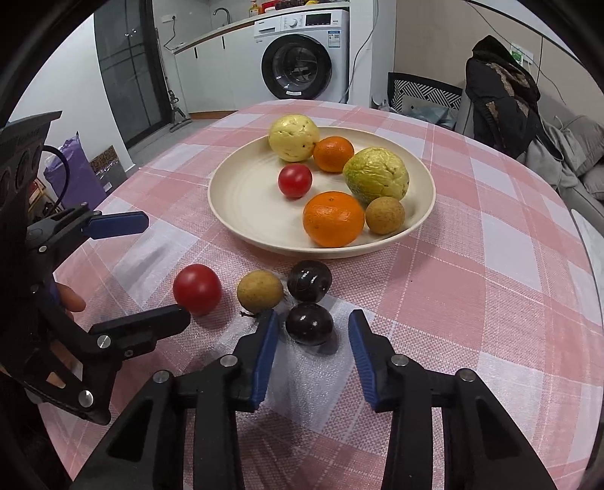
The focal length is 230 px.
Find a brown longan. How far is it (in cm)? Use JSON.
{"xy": [259, 291], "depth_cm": 12.3}
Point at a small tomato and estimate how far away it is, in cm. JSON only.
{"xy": [295, 180], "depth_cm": 18.4}
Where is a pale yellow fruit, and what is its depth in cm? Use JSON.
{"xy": [293, 138], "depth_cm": 20.3}
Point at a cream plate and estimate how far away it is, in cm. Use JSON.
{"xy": [242, 196], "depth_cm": 20.4}
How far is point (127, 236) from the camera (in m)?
0.191
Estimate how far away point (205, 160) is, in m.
0.272
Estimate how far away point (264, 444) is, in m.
0.090
